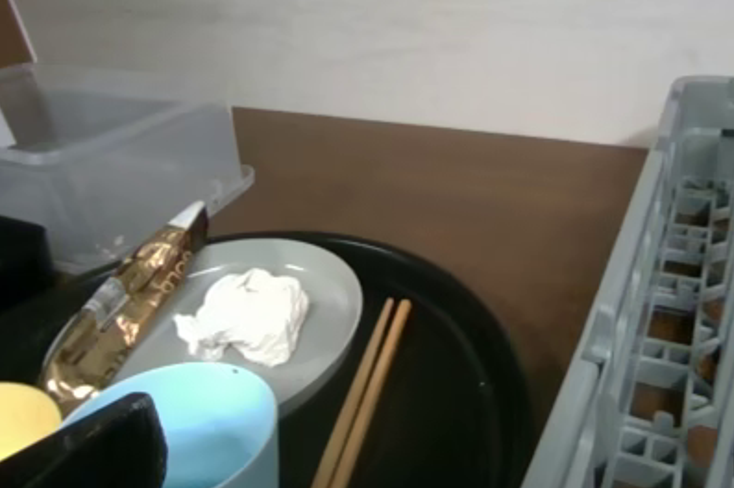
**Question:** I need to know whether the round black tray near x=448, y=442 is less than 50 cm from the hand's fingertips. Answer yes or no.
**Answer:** Yes.

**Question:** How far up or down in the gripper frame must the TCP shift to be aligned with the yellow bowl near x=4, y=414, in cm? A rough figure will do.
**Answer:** Down: 14 cm.

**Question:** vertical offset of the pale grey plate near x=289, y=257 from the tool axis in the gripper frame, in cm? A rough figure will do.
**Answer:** Down: 15 cm.

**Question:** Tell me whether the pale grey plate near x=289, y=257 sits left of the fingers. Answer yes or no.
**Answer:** Yes.

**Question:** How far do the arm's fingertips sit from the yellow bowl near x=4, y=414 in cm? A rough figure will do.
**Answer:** 30 cm.

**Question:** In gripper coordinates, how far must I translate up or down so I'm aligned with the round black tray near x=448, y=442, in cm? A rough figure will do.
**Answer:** Down: 17 cm.

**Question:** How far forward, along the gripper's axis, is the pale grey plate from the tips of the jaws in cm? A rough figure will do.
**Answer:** 32 cm.

